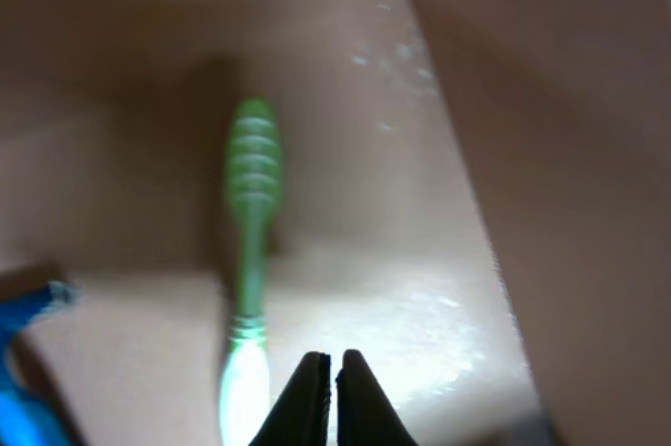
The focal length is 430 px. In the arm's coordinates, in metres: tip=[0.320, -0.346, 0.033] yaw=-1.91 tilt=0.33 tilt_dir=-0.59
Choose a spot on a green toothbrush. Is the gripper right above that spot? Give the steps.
Green toothbrush: pixel (251, 180)
Where the gripper would land: (310, 312)
Gap right in the image ≈ -0.017 m
Gap up in the image ≈ 0.041 m
Image right, in the arm's axes = (cos(yaw), sin(yaw)) = (cos(-1.91), sin(-1.91)) = (-0.333, -0.943)
Image up, in the arm's axes = (-sin(yaw), cos(yaw)) = (0.943, -0.333)
Move = gap right × image right + gap up × image up = -0.017 × (-0.333, -0.943) + 0.041 × (0.943, -0.333) = (0.044, 0.002) m
Target = tip + move = (0.320, -0.346) + (0.044, 0.002) = (0.364, -0.344) m
Length of the move = √(0.044² + 0.002²) = 0.044 m
Lined up (within 0.02 m)? 0.044 ≥ 0.02, so no
